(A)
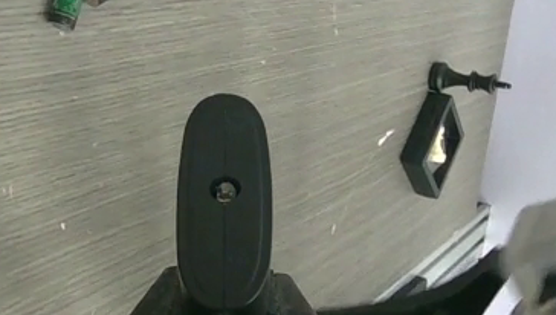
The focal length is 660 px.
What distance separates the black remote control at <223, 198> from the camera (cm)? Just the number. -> 9.8
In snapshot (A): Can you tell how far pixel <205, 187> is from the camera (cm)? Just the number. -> 9.7
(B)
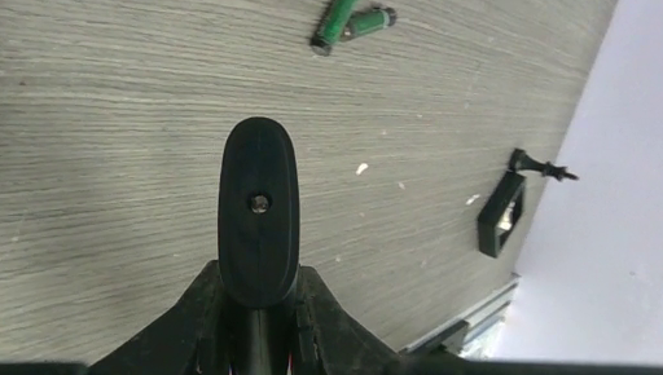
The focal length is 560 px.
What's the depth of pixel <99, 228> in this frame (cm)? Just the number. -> 20.2
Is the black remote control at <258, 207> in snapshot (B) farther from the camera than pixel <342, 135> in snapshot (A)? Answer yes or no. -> no
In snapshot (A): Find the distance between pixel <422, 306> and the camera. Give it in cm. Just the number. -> 32.0
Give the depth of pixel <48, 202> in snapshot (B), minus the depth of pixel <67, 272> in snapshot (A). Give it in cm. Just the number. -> -9.6
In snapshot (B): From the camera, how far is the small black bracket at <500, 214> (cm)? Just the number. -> 59.0
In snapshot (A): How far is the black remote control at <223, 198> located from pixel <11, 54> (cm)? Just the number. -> 16.8
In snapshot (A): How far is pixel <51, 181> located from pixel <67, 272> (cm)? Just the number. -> 4.4
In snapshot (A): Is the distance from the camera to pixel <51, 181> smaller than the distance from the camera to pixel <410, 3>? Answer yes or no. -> yes
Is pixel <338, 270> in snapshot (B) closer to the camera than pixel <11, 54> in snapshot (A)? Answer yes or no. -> no
